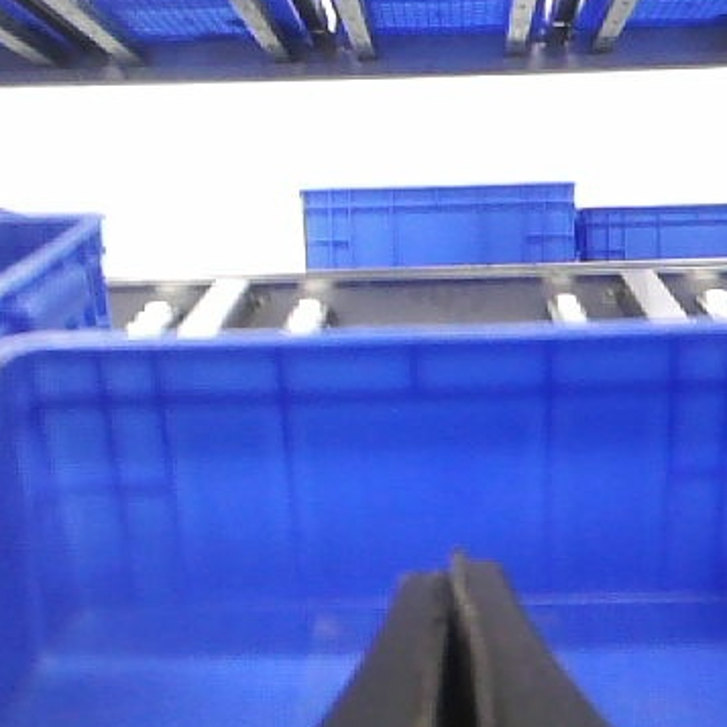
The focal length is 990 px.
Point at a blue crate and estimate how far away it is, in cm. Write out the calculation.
Pixel: (418, 225)
Opposite edges: (307, 229), (574, 222)
Size in the image = sqrt((574 - 307)^2 + (229 - 222)^2) = 267 px
True size ≈ 39.8 cm
Depth = focal length * true size / size in the image = 990 * 39.8 / 267 = 147.6 cm
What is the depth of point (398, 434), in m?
0.52
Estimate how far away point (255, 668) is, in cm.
50.9
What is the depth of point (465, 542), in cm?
54.1
